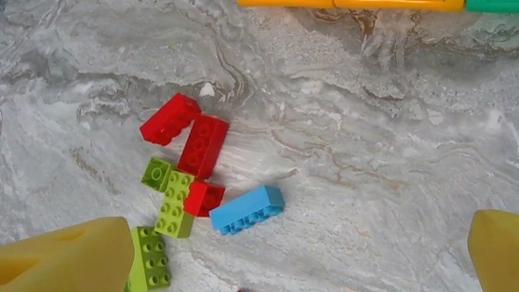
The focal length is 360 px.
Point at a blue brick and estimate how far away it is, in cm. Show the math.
Location: (247, 209)
Opposite edges: (212, 225), (281, 194)
Apparent size = sqrt((281 - 212)^2 + (225 - 194)^2) = 76 px
True size: about 7.1 cm
Distance from the camera = focal length * true size / apparent size = 360 * 7.1 / 76 = 33.6 cm
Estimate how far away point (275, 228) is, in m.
0.34
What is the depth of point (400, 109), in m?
0.33
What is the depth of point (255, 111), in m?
0.40
